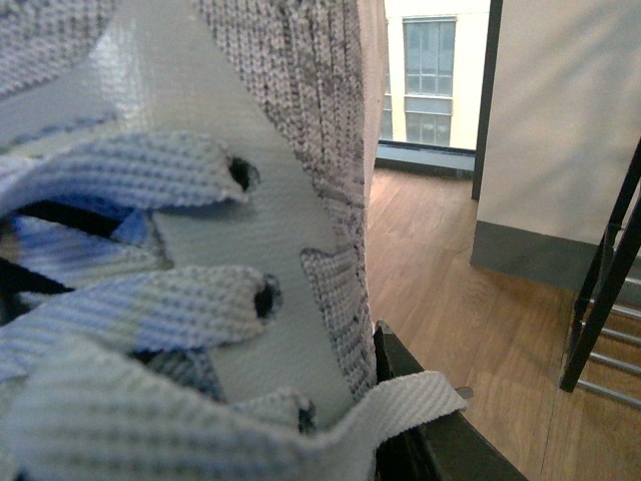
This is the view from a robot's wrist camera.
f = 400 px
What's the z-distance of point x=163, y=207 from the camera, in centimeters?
approx. 5.7 cm

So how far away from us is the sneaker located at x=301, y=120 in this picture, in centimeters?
approx. 6.6 cm

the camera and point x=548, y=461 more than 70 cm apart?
nope

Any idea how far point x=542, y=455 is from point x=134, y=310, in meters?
approx. 0.620 m

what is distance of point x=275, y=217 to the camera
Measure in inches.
approx. 2.5 in

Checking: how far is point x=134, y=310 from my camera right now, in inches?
approx. 2.2 in

